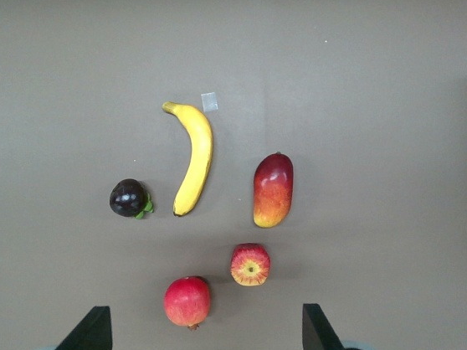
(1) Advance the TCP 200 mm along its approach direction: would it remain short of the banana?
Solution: yes
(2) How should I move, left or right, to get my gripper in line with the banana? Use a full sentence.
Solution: Relative to my fingers, the banana is on my left.
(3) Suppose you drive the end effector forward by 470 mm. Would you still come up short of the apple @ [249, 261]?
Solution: no
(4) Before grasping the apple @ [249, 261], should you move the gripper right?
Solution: yes
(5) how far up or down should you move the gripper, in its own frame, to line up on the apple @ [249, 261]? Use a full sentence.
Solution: The gripper's vertical error to the apple @ [249, 261], expressed in its own frame, is 80 mm down.
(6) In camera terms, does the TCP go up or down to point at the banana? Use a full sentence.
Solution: Going by the hand-eye camera, the hand must shift toward the banana up.
